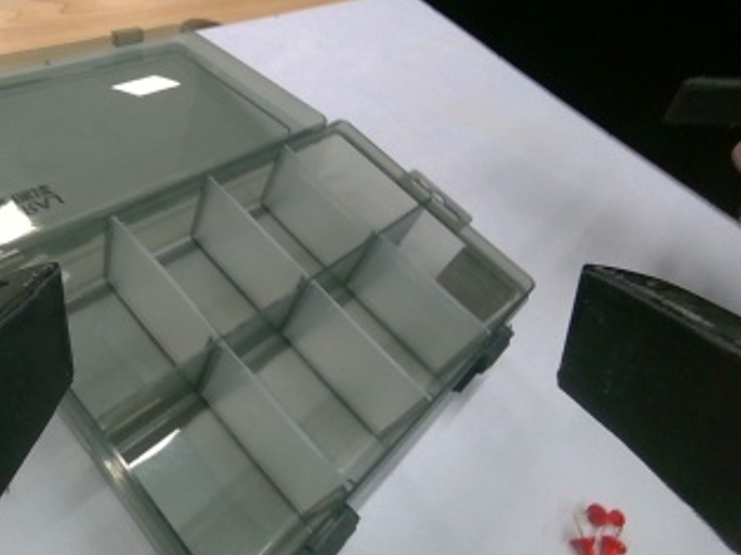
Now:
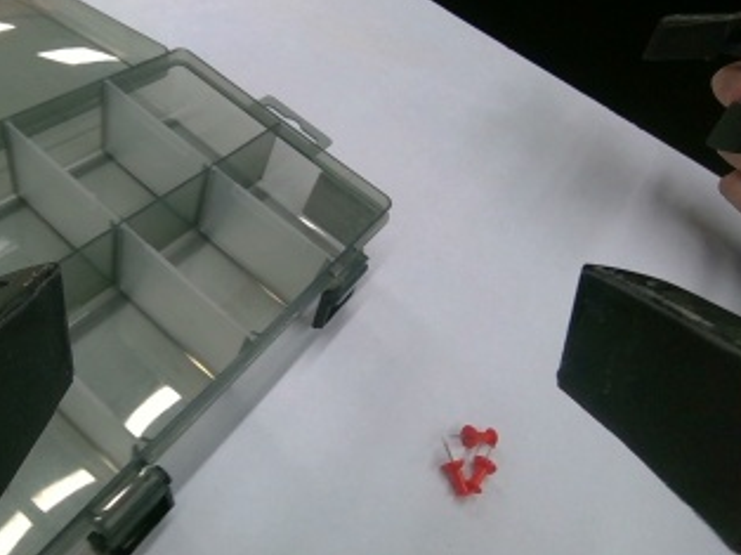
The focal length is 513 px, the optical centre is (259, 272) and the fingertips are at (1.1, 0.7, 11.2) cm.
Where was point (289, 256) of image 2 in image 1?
[441, 323]
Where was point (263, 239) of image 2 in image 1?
[414, 304]
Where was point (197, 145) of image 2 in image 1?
[341, 206]
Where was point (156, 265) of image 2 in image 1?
[339, 320]
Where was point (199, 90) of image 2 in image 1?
[350, 158]
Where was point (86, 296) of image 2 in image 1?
[258, 338]
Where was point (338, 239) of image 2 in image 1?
[470, 309]
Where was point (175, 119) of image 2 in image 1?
[322, 179]
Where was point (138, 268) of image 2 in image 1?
[312, 319]
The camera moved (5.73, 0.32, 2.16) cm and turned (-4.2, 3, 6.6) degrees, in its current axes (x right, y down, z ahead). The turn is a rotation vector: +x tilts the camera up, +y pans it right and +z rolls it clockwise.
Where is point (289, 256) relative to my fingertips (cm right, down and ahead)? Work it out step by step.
Match in image 1: (441, 323)
Lens distortion: small
Corrected for the turn = (441, 323) rotated by (4.2, -3, -6.6) degrees = (413, 265)
Disparity in x = 413 - 289 = 124 px
Pixels from centre = 413 - 259 = 154 px
Depth = (focal length * move right - pixels from centre * move ahead) / disparity = (513 * 5.73 - 154 * 2.16) / 124 = (2939.49 - 332.64) / 124 = 2606.85 / 124 = 21.0 cm
Right of the camera = (x - centre x) * depth / focal length = (289 - 259) * 21.0 / 513 = 1.2 cm
Down from the camera = (y - centre y) * depth / focal length = (256 - 272) * 21.0 / 513 = -0.7 cm
From the fingertips = (right, down, depth) - fingertips = (1.2, -0.7, 21.0) - (1.1, 0.7, 11.2) = (0.1, -1.4, 9.8) cm
If I closed now, would that point be between the fingertips? no
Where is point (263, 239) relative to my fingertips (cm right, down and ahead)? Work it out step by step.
Match in image 1: (414, 304)
Lens distortion: small
Corrected for the turn = (414, 304) rotated by (4.2, -3, -6.6) degrees = (386, 250)
Disparity in x = 386 - 263 = 123 px
Pixels from centre = 386 - 259 = 127 px
Depth = (focal length * move right - pixels from centre * move ahead) / disparity = (513 * 5.73 - 127 * 2.16) / 123 = (2939.49 - 274.32) / 123 = 2665.17 / 123 = 21.7 cm
Right of the camera = (x - centre x) * depth / focal length = (263 - 259) * 21.7 / 513 = 0.2 cm
Down from the camera = (y - centre y) * depth / focal length = (239 - 272) * 21.7 / 513 = -1.4 cm
From the fingertips = (right, down, depth) - fingertips = (0.2, -1.4, 21.7) - (1.1, 0.7, 11.2) = (-0.9, -2.1, 10.5) cm
If I closed now, would that point be between the fingertips? no
